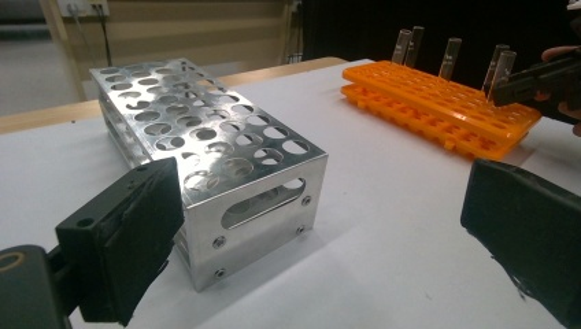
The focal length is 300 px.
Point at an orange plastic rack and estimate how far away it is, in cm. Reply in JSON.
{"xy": [440, 108], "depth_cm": 36.2}
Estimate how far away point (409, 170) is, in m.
0.330
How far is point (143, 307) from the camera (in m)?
0.178
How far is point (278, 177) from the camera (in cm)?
18.5
